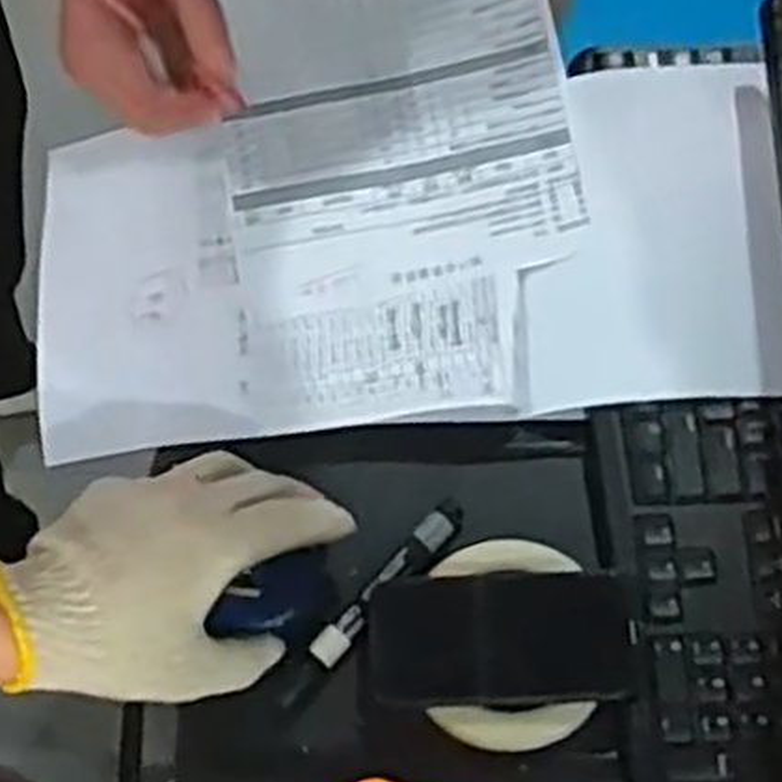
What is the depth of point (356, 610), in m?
0.62
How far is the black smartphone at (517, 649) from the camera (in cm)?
60.7
